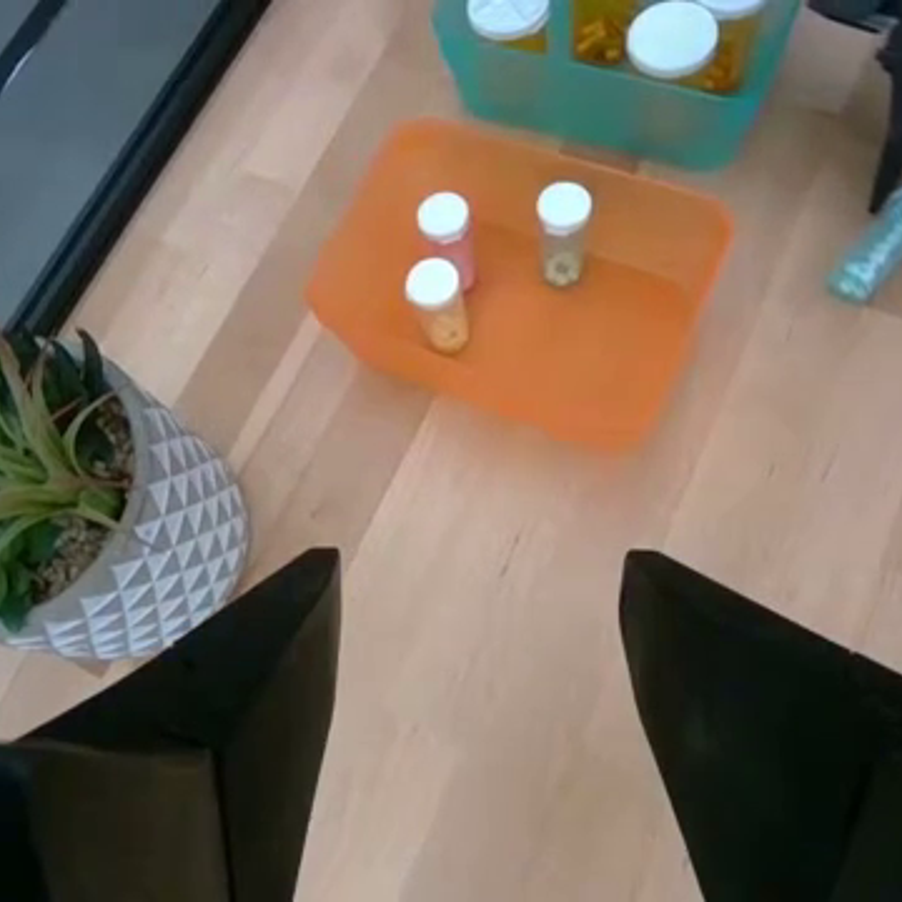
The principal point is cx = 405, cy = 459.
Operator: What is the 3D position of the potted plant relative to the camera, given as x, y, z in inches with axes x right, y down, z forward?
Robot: (-5.5, 0.5, 11.7)
